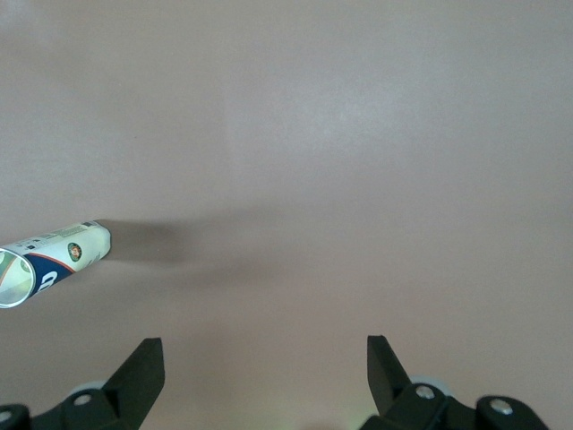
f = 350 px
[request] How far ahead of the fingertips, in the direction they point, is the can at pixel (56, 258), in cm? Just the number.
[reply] 30.6
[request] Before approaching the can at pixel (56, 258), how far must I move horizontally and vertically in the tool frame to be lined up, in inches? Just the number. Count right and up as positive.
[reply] [-11.9, -1.3]
